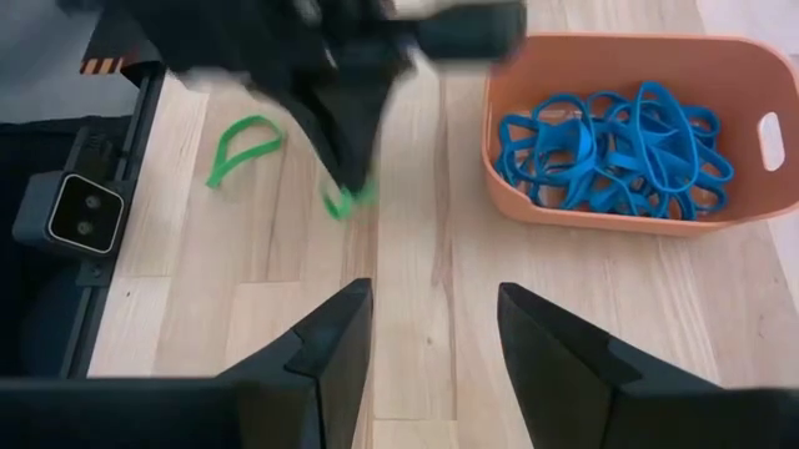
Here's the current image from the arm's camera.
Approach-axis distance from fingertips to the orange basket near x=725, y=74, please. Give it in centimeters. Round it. 15 centimeters
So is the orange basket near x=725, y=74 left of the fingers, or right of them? right
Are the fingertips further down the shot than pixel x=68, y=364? no
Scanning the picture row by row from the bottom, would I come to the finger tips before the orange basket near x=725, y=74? yes
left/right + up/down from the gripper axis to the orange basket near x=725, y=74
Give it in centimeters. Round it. 17 centimeters to the right / 6 centimeters up
